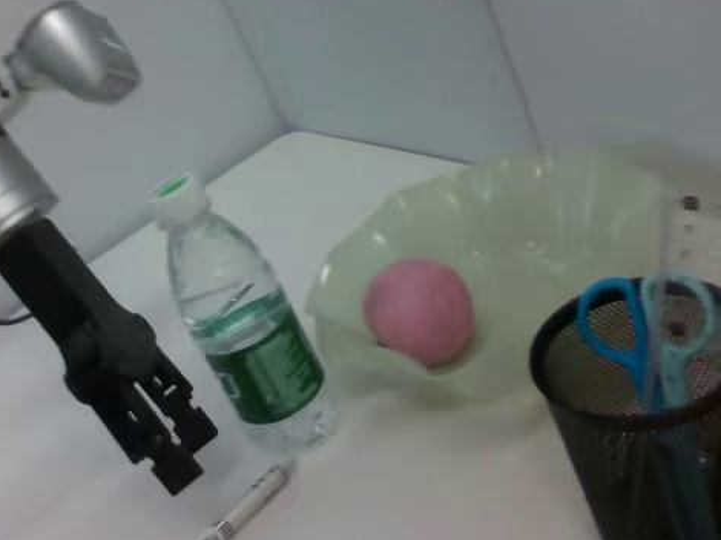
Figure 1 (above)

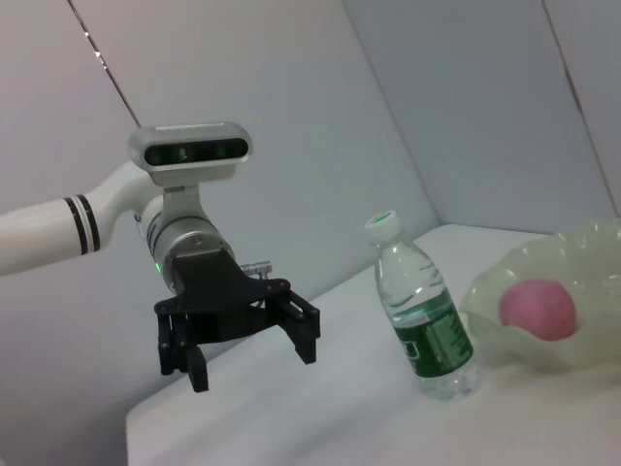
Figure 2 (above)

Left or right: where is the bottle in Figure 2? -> right
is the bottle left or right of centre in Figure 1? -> left
